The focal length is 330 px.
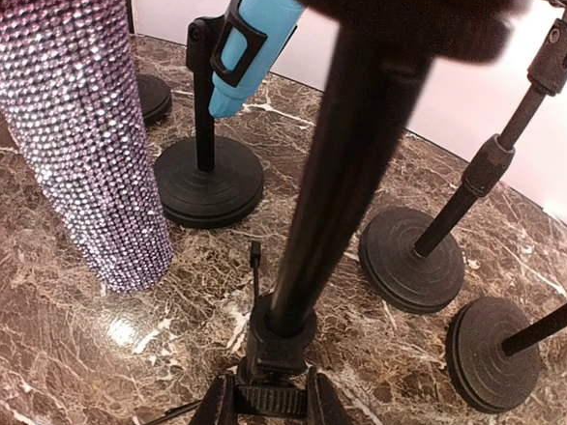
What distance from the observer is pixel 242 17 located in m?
0.157

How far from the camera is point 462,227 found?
33.8 centimetres

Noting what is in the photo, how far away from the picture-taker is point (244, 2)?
15.3 cm

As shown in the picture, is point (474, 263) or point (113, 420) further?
point (474, 263)

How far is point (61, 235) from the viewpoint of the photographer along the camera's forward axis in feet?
0.846

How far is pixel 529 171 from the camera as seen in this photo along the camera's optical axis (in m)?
0.400

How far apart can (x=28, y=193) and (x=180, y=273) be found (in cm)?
19.9

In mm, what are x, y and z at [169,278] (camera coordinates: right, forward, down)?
(-92, 253, 53)

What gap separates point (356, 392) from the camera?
0.219 metres

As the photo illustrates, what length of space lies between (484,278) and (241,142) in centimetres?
30.3

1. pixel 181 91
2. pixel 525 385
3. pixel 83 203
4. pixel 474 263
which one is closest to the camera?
pixel 83 203

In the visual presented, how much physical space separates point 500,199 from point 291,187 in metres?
0.288

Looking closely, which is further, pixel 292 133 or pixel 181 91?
pixel 181 91

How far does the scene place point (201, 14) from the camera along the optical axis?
1.568 feet

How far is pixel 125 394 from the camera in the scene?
0.192 m

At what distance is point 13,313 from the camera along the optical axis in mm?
204

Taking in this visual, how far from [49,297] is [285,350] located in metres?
0.241

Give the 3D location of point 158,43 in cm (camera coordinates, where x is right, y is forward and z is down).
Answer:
(-21.5, 49.9, -29.6)

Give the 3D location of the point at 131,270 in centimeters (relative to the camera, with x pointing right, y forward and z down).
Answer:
(-5.6, 11.1, 2.1)

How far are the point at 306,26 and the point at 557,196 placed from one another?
18.18 inches

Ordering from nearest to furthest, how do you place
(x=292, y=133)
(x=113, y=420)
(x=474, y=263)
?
(x=113, y=420) < (x=474, y=263) < (x=292, y=133)

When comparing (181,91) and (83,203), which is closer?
(83,203)

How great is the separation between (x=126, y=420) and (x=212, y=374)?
73 millimetres
